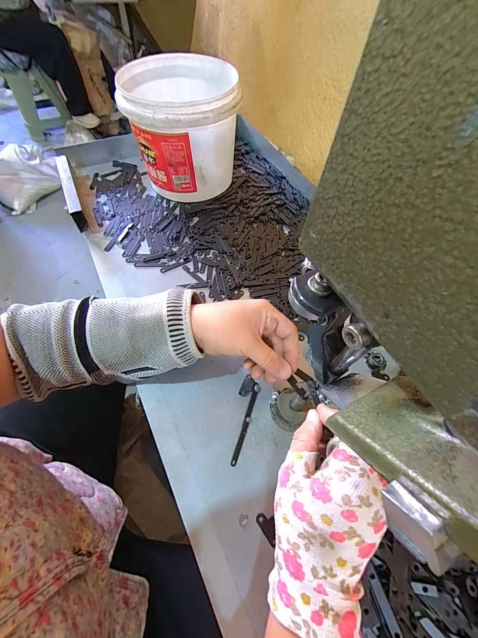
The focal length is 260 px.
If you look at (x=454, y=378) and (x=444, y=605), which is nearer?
(x=454, y=378)

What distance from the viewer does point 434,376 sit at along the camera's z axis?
0.078 meters

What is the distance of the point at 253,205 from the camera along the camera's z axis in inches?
19.30

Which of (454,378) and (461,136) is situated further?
(454,378)

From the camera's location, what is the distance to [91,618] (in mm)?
219

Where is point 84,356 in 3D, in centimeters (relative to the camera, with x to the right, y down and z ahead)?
(-16.0, 3.8, 27.3)

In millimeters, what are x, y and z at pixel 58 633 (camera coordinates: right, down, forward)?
(-127, 222, 186)

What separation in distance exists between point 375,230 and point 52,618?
320mm

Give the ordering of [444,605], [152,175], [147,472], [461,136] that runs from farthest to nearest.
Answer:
[147,472]
[152,175]
[444,605]
[461,136]

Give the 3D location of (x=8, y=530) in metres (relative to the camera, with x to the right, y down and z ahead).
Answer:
(-0.171, 0.157, 0.195)

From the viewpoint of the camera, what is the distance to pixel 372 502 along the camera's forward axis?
0.539ft

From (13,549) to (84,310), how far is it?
19.5cm

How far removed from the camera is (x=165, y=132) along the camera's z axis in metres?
0.383

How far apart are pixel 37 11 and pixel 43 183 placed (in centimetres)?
102.8

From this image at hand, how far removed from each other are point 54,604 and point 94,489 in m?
0.164

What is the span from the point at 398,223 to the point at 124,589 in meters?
0.437

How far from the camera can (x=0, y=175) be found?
1.550 metres

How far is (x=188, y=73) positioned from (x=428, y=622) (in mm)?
759

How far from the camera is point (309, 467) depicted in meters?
0.193

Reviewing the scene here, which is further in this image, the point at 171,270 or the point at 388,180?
the point at 171,270

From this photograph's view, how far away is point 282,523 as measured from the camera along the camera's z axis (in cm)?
18.3

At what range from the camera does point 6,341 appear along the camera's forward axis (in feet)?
0.859

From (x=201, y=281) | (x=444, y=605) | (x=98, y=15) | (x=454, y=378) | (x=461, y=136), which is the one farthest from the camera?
(x=98, y=15)
